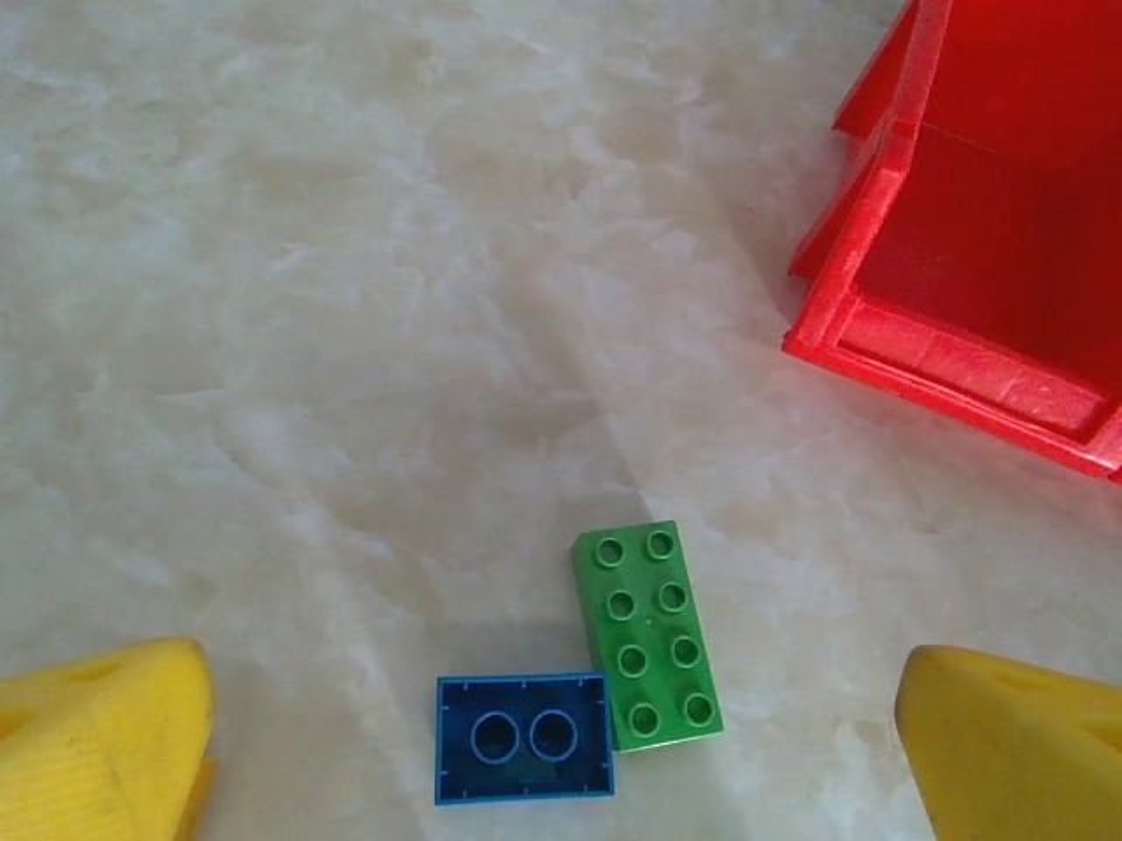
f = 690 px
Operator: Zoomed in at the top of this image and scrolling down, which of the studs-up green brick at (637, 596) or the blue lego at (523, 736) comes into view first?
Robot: the studs-up green brick
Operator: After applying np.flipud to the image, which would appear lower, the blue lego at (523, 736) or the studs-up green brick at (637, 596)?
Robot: the studs-up green brick
